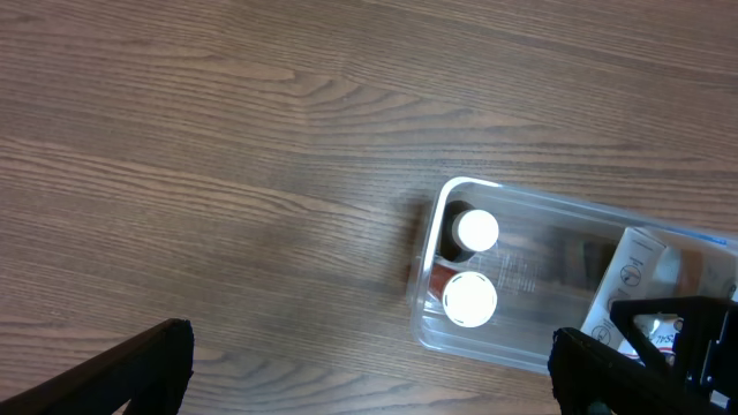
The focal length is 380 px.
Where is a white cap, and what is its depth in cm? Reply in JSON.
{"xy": [469, 293], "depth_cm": 23.2}
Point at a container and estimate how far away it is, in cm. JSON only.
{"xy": [544, 263], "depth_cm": 38.4}
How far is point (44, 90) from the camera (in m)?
0.36
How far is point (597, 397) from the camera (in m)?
0.08
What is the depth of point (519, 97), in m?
0.39
